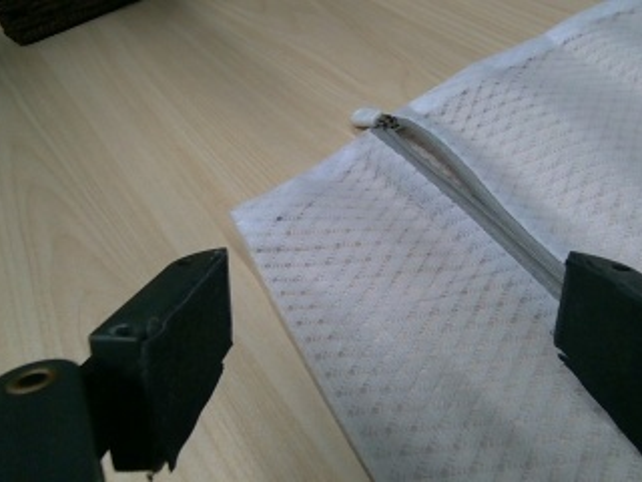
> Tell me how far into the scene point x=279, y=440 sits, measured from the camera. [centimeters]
12.9 cm
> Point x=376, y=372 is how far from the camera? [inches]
5.3 in
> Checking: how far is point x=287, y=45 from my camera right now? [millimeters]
260 mm
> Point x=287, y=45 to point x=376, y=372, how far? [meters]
0.204 m
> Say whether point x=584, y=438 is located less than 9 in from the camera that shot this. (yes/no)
Yes
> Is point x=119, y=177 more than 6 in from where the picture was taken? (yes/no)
Yes
